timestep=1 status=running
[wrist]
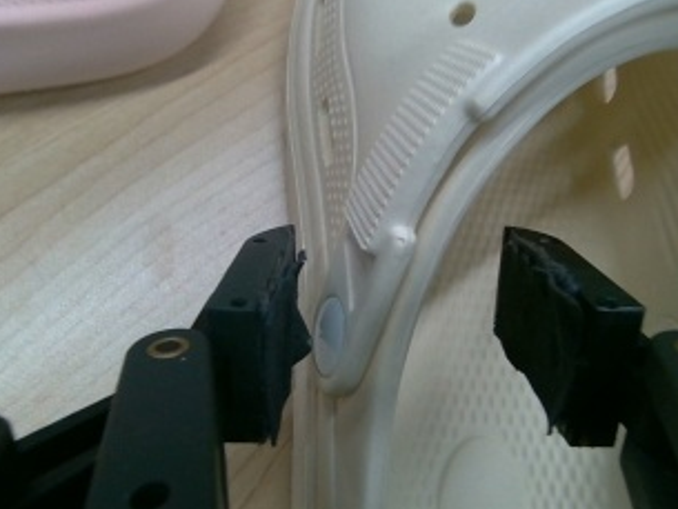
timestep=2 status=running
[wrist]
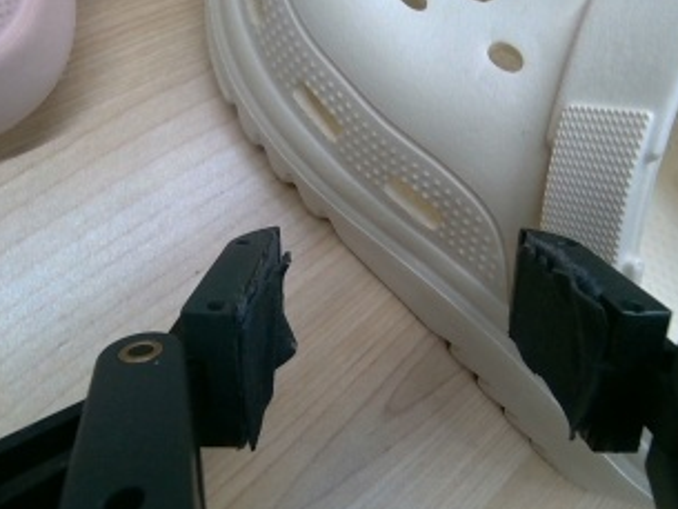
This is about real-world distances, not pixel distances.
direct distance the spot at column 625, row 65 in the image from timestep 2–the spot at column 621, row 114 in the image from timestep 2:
1.0 cm
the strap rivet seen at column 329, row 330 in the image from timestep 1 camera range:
8.6 cm
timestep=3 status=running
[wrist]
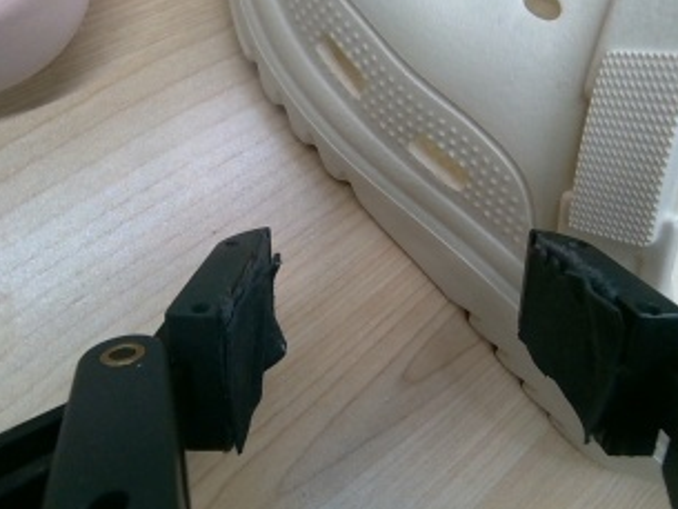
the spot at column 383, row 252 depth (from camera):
16.0 cm
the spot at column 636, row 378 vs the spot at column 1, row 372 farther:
the spot at column 1, row 372
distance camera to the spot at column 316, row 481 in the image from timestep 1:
9.9 cm
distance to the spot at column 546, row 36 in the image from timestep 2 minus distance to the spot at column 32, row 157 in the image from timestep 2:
-3.5 cm
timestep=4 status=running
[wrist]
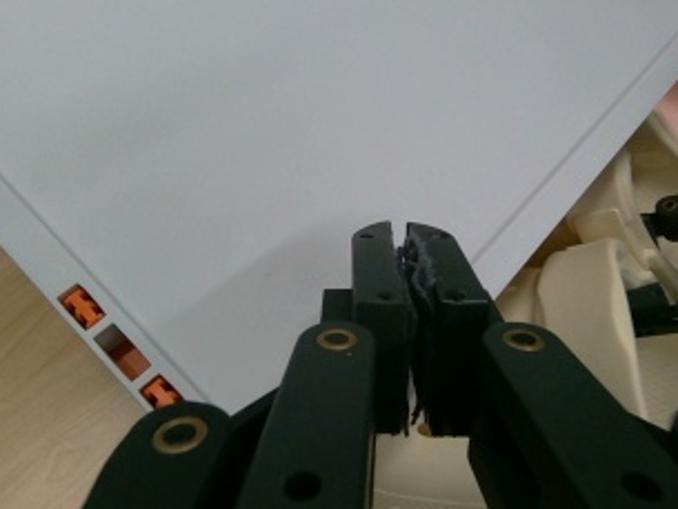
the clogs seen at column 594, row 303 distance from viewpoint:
16.6 cm
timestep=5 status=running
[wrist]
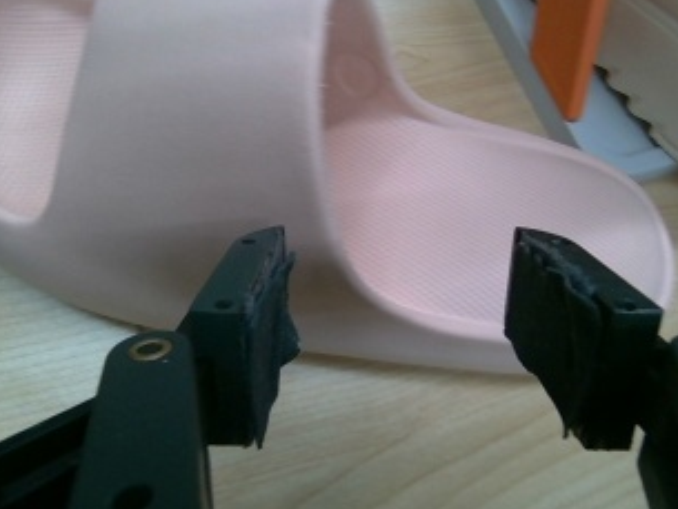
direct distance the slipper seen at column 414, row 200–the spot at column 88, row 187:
9.7 cm
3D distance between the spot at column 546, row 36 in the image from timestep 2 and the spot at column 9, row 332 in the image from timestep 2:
15.5 cm
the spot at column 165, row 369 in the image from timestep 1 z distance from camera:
6.6 cm
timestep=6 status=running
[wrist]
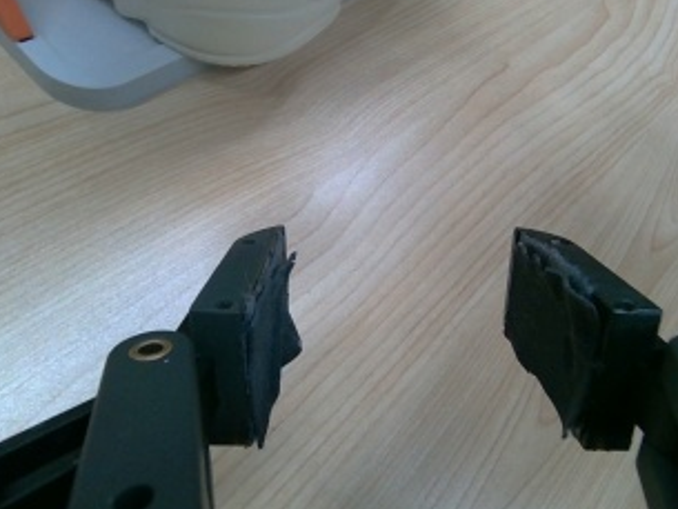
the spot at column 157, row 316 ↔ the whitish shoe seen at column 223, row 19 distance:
10.6 cm
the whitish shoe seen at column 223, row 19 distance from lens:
17.1 cm
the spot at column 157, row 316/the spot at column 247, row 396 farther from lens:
the spot at column 157, row 316
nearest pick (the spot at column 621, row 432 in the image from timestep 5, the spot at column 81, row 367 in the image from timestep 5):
the spot at column 621, row 432 in the image from timestep 5
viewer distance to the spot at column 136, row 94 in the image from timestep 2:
15.5 cm
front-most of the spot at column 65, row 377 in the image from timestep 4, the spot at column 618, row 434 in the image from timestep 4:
the spot at column 618, row 434 in the image from timestep 4
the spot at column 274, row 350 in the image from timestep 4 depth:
10.6 cm
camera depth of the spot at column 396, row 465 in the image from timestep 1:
14.4 cm
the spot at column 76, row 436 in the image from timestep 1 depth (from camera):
6.8 cm
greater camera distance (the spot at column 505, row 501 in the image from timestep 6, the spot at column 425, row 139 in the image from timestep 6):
the spot at column 425, row 139 in the image from timestep 6
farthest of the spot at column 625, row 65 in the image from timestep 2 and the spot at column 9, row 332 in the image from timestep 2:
the spot at column 9, row 332 in the image from timestep 2
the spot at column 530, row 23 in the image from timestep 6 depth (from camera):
29.8 cm
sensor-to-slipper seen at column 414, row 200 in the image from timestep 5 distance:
16.1 cm
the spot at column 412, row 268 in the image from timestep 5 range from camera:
15.1 cm
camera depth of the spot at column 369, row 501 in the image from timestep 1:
8.7 cm
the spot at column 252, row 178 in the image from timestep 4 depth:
12.7 cm
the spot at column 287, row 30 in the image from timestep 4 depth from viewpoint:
14.7 cm
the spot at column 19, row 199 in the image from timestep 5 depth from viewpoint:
14.8 cm
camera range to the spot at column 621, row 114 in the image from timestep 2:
9.2 cm
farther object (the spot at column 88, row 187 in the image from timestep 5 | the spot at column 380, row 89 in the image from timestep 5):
the spot at column 380, row 89 in the image from timestep 5
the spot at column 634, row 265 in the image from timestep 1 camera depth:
13.9 cm
